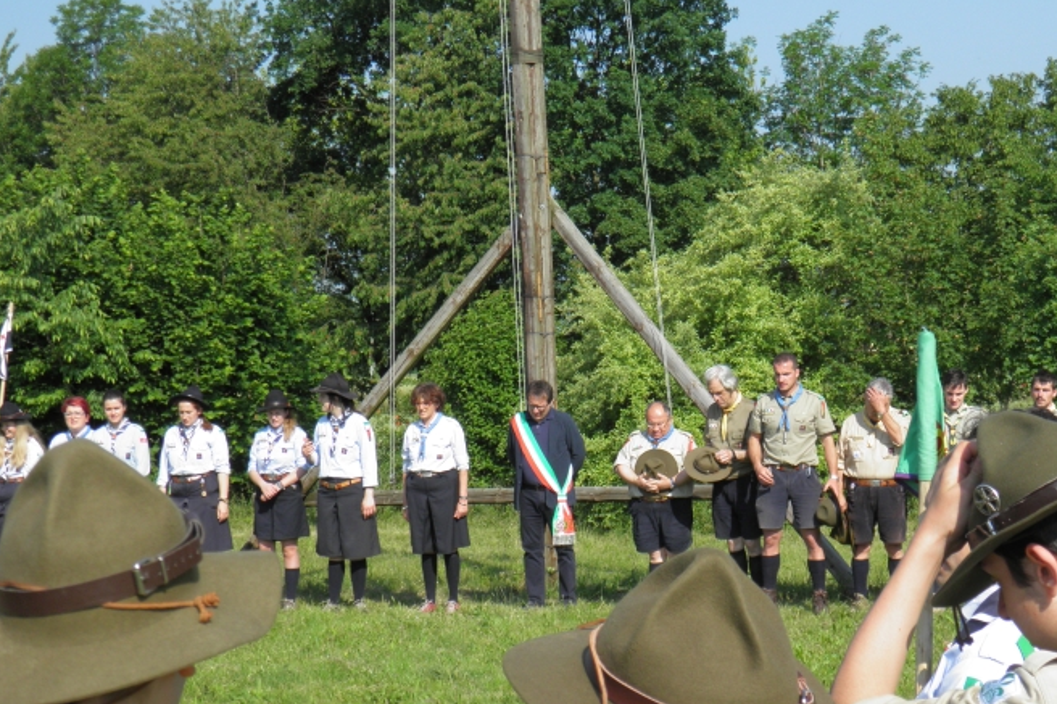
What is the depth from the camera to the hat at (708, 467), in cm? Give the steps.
Edges: (684, 465), (732, 465)
Real span parallel to the image plane ≈ 34.4 cm
Apparent span = 732 - 684 = 48 px
Focal length ≈ 2300 px
Depth = focal length × real span / apparent span = 2300 × 34.4 / 48 = 1648.3 cm
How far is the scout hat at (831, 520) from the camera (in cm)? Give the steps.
Edges: (818, 503), (853, 541)
Real span parallel to the image plane ≈ 37.3 cm
Apparent span = √((853 - 818)² + (541 - 503)²) = 52 px
Depth = focal length × real span / apparent span = 2300 × 37.3 / 52 = 1649.8 cm
